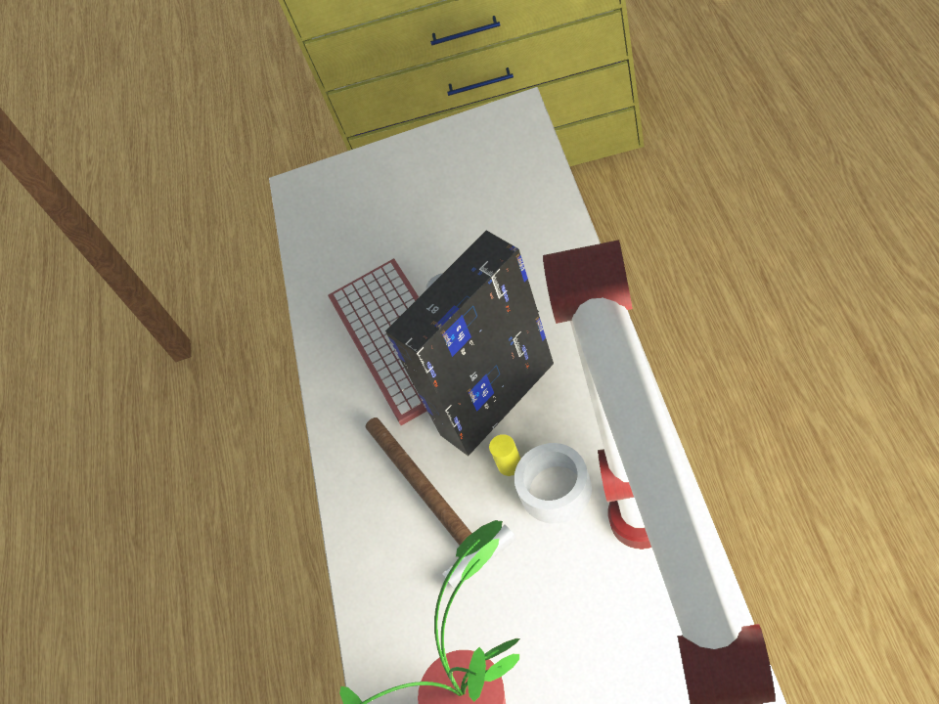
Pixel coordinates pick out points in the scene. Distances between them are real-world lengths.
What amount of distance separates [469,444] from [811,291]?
4.254 ft

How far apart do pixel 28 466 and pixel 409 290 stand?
1540 millimetres

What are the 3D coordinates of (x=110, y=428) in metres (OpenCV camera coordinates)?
(-0.960, 0.205, 2.744)

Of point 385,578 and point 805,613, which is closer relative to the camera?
point 385,578

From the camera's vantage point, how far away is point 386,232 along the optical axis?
1814mm

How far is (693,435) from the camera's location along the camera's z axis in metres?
2.34

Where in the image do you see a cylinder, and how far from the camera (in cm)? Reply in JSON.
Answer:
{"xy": [505, 454], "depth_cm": 144.9}

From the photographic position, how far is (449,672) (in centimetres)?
113.8

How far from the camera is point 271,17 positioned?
141.04 inches

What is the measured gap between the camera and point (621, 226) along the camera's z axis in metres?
2.72

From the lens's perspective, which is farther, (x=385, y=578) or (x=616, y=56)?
(x=616, y=56)

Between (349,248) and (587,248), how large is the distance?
936 millimetres

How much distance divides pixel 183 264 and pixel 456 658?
203.8 cm

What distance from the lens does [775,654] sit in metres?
2.04

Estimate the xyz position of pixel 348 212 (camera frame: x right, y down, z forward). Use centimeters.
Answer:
(-21.9, -25.2, 186.2)

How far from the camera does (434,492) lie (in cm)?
148.3

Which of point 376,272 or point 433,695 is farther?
point 376,272

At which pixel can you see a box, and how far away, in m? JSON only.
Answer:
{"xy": [473, 342], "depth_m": 1.384}

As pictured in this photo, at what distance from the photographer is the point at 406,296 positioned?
170.2 centimetres
